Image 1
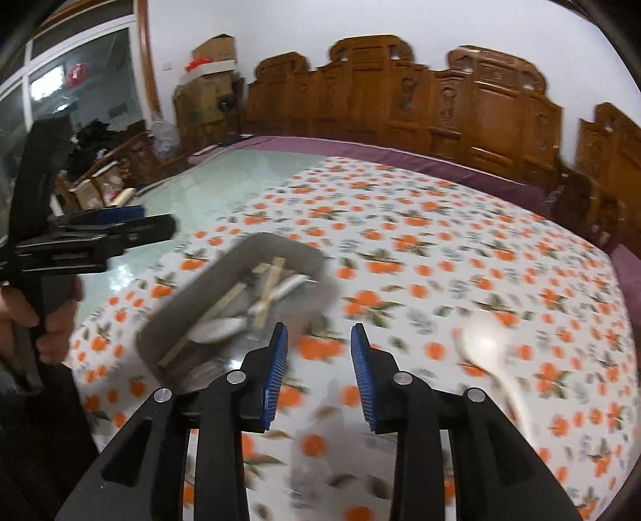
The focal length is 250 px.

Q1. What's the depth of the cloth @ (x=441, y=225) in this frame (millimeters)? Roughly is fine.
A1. 384 mm

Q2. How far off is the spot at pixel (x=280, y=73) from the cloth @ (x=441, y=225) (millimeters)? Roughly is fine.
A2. 1687 mm

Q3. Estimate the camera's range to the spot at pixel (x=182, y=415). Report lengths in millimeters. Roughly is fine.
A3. 63 mm

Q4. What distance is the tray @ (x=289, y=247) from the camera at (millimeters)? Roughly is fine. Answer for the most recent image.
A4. 297 mm

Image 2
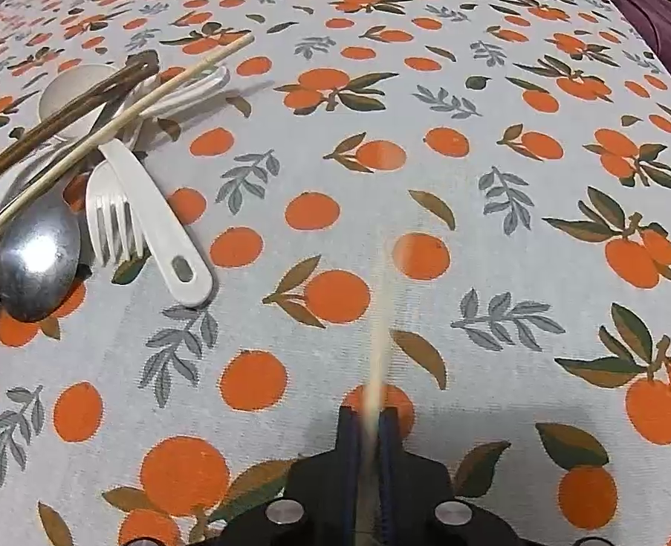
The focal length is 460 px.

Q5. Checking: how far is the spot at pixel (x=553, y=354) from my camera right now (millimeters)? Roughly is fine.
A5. 139 mm

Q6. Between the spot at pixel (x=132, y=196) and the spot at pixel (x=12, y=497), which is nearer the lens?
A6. the spot at pixel (x=12, y=497)

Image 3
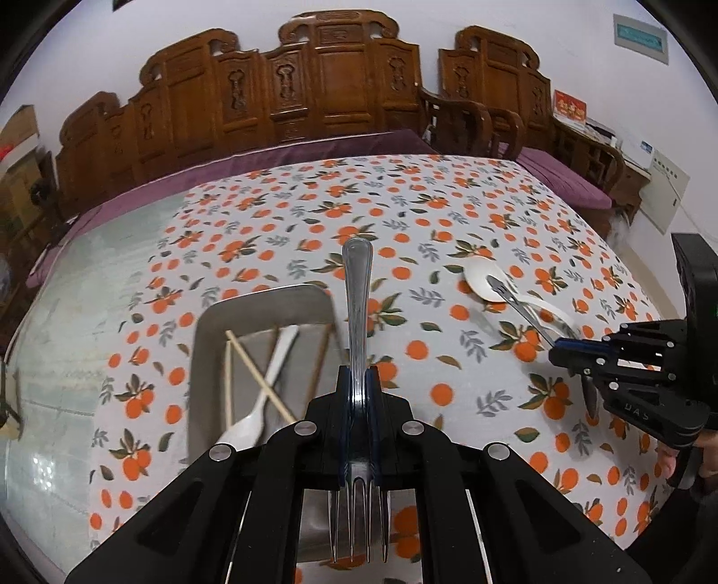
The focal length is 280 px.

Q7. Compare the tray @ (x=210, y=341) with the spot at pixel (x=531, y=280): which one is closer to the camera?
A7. the tray @ (x=210, y=341)

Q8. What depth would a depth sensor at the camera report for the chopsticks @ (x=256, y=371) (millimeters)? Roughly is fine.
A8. 228 mm

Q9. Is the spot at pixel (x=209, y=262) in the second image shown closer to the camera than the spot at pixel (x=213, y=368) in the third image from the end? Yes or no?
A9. yes

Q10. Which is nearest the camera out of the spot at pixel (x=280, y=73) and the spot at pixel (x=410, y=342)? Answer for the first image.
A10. the spot at pixel (x=410, y=342)

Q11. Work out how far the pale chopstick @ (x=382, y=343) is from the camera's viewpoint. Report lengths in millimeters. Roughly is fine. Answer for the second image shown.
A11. 144 mm

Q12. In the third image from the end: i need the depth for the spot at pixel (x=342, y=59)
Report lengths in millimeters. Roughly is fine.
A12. 1046 mm

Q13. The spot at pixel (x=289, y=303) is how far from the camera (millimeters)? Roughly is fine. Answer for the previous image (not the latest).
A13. 153 mm

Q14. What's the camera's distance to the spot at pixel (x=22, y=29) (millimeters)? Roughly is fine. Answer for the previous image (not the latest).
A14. 367 mm

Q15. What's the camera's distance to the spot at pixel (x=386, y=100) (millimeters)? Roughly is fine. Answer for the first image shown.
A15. 1042 mm

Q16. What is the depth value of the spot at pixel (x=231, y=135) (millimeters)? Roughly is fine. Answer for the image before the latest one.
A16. 209 mm

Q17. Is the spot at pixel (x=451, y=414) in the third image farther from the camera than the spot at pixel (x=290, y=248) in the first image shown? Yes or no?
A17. no

